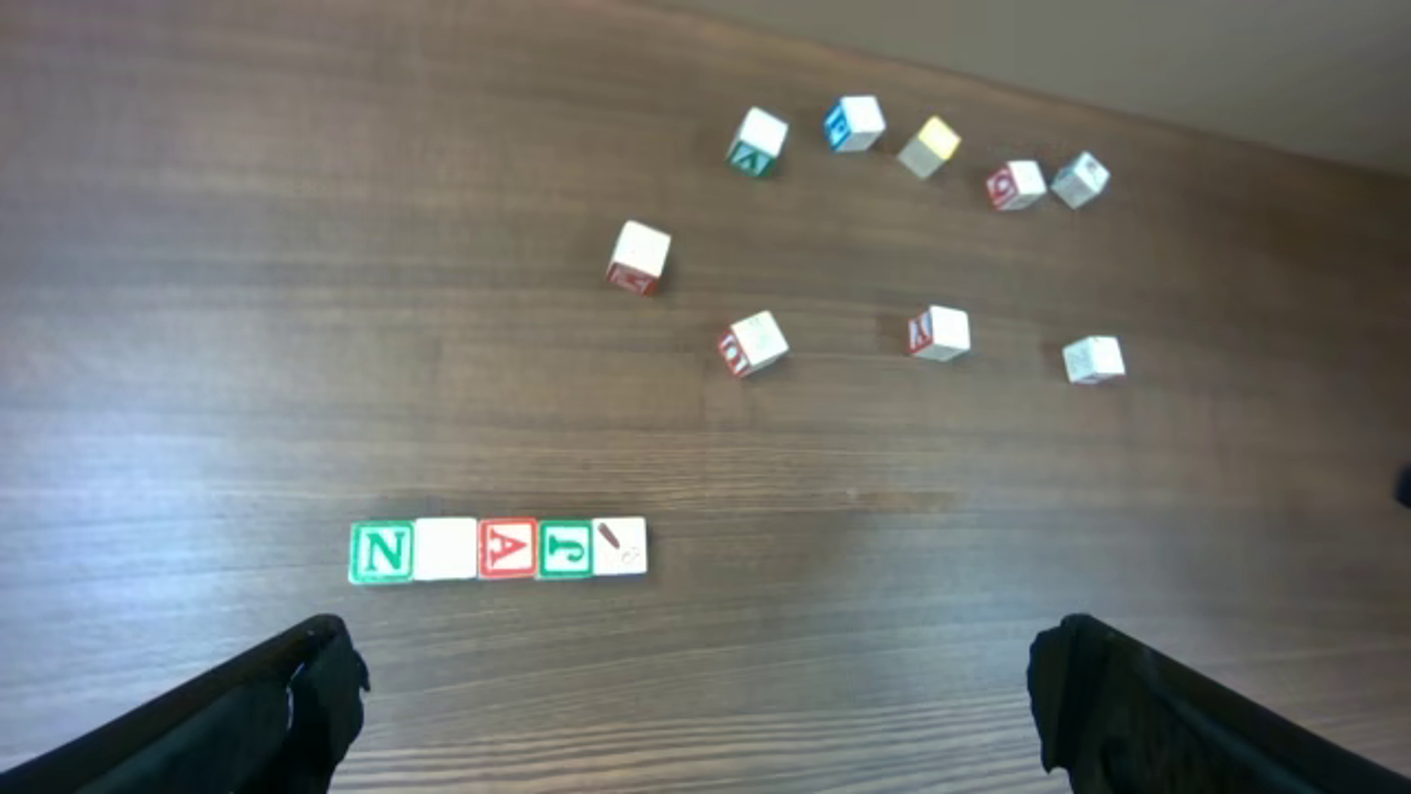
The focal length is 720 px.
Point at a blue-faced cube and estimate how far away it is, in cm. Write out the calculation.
Pixel: (757, 146)
Opposite edges: (745, 170), (773, 115)
Size in the image = sqrt((773 - 745)**2 + (170 - 115)**2) = 62 px
True size ~ 4.2 cm
Depth = focal length * true size / size in the image = 720 * 4.2 / 62 = 48.8 cm
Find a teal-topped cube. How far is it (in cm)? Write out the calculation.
Pixel: (565, 532)
Opposite edges: (565, 519), (565, 578)
Size in the image = 578 - 519 = 59 px
True size ~ 3.1 cm
Depth = focal length * true size / size in the image = 720 * 3.1 / 59 = 37.8 cm
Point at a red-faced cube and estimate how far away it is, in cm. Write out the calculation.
Pixel: (640, 254)
Opposite edges: (628, 290), (649, 227)
Size in the image = sqrt((649 - 628)**2 + (290 - 227)**2) = 66 px
True size ~ 4.2 cm
Depth = focal length * true size / size in the image = 720 * 4.2 / 66 = 45.8 cm
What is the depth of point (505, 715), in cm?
37.8
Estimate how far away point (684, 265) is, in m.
0.48
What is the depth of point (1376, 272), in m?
0.76
